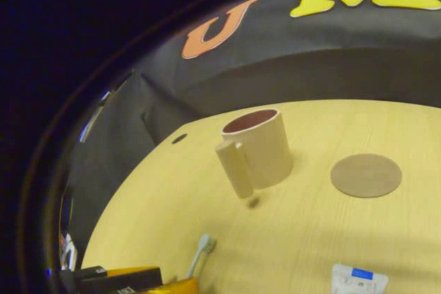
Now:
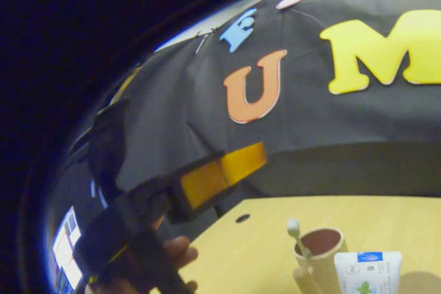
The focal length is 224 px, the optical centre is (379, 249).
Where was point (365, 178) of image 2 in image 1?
[313, 84]
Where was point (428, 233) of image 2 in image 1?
[377, 128]
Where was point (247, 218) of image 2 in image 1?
[183, 138]
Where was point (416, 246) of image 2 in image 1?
[363, 137]
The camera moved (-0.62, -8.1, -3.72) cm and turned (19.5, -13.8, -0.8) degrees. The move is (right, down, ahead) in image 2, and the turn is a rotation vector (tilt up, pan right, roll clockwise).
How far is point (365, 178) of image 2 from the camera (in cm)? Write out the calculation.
Same point in image 1: (313, 84)
Lens distortion: too large to triangulate
Depth ≈ 57.7 cm
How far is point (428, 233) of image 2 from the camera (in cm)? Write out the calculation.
Same point in image 1: (377, 128)
Lens distortion: too large to triangulate
Depth ≈ 44.5 cm
